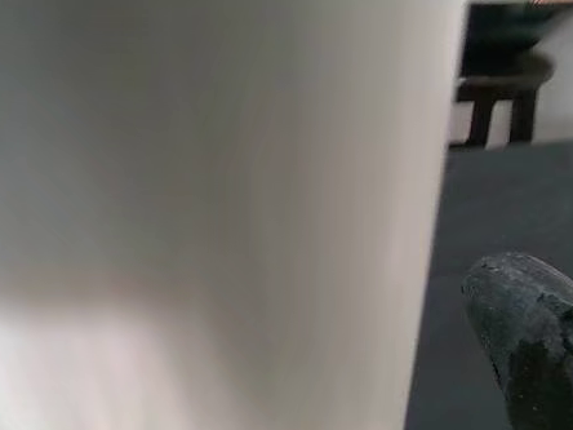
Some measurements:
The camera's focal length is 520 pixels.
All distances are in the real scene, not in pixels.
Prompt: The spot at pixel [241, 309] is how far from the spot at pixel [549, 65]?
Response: 88.4 cm

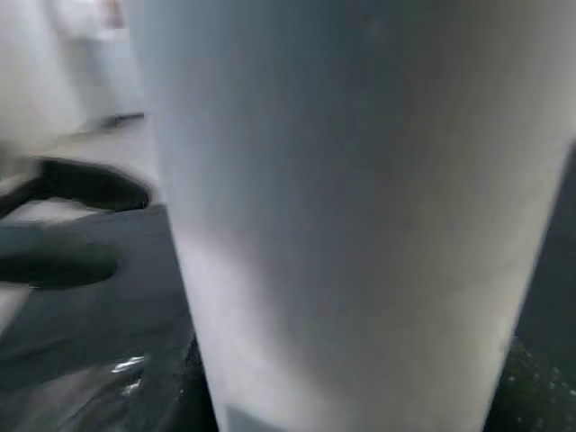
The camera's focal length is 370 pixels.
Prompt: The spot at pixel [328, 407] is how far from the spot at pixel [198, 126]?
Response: 4.7 cm

